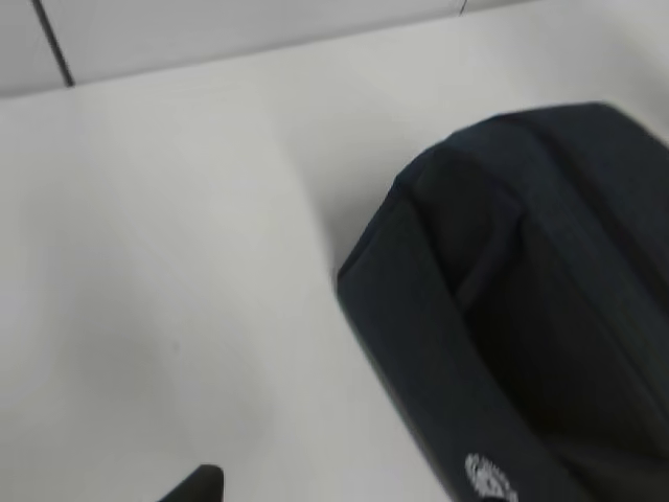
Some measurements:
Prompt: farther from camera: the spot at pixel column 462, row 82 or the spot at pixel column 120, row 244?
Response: The spot at pixel column 462, row 82.

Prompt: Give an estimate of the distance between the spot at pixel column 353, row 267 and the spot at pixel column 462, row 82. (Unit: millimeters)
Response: About 290 mm.

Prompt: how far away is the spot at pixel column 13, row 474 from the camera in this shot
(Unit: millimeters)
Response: About 331 mm.

